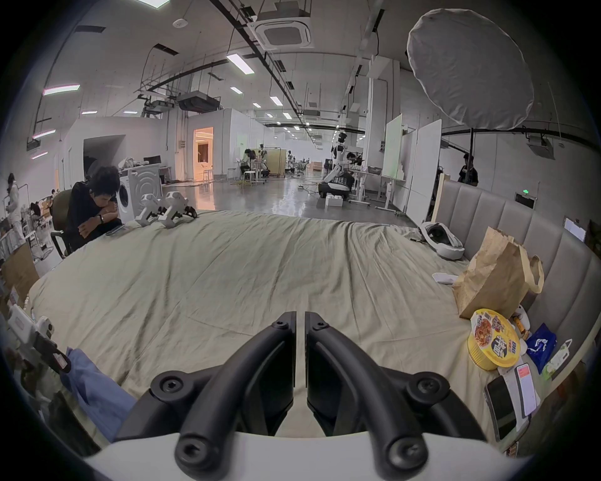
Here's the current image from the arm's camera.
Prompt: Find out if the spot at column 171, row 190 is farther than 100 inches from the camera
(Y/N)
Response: Y

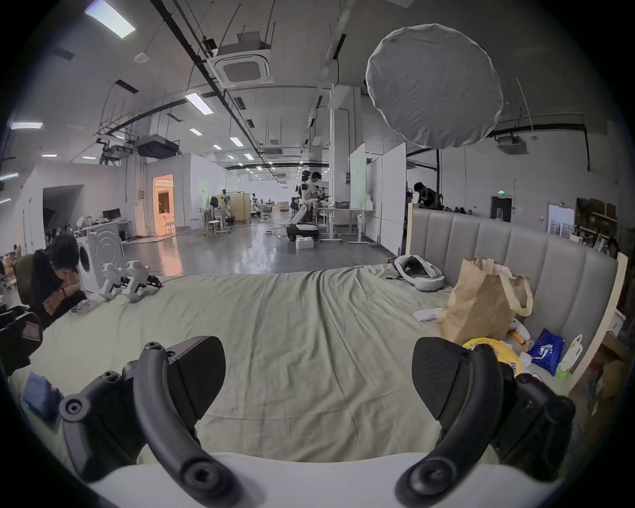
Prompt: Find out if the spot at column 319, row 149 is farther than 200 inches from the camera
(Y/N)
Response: Y

